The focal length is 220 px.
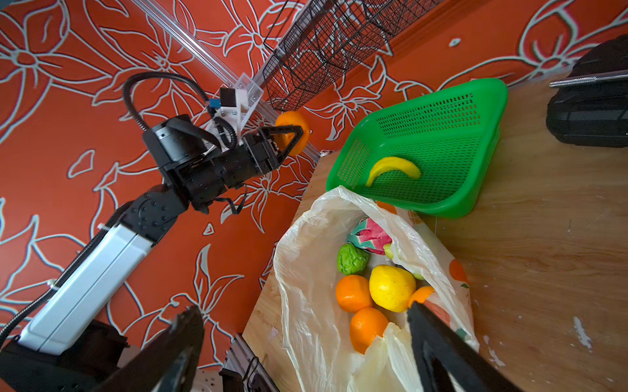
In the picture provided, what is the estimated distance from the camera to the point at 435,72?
1.721ft

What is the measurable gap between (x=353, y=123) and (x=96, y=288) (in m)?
0.742

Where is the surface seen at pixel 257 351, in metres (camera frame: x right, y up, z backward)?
(-0.141, -0.438, -0.635)

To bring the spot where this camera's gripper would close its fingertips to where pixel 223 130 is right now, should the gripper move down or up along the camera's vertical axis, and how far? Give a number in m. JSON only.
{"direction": "up", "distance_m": 0.141}

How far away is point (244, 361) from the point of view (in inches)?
25.75

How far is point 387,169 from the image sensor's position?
1.891 ft

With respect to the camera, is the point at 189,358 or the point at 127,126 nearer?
the point at 189,358

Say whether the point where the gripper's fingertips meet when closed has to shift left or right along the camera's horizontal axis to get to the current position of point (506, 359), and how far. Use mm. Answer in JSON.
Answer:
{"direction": "right", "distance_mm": 249}

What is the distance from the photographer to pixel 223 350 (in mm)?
744

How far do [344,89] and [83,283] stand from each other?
69.6cm

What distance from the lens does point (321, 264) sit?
46.9cm

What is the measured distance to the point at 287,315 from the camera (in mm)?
381

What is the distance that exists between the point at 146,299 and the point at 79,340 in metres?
0.344

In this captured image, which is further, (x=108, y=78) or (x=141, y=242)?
(x=108, y=78)

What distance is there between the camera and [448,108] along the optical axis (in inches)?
18.41

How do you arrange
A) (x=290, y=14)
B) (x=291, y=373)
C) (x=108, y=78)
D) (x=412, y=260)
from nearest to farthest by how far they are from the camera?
(x=412, y=260) < (x=291, y=373) < (x=290, y=14) < (x=108, y=78)

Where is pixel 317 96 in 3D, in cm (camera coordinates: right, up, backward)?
(3.8, 29.6, -74.8)

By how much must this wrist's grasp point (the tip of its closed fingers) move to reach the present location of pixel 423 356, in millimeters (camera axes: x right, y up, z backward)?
(46, -9, 11)

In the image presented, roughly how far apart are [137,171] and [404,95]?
0.799 metres

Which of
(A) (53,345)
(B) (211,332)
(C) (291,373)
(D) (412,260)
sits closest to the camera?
(D) (412,260)

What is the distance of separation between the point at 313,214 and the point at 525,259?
1.020 feet

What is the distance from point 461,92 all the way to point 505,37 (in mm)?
125

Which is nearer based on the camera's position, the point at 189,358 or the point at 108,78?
the point at 189,358

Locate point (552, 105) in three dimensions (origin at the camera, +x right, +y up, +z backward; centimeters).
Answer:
(36.0, 11.6, -32.0)

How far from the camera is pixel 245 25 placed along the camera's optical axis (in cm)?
63.6

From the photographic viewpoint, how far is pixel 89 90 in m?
0.610

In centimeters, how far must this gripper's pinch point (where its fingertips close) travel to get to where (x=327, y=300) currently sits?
37.5
